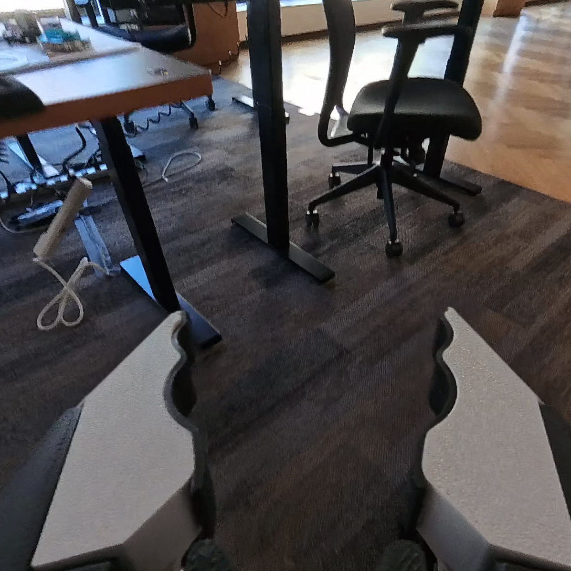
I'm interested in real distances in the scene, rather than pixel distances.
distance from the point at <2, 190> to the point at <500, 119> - 3.0 meters
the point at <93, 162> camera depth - 2.1 meters
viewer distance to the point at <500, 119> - 2.8 meters
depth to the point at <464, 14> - 1.7 meters
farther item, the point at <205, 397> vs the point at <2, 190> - The point at <2, 190>
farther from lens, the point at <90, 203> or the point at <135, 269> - The point at <90, 203>
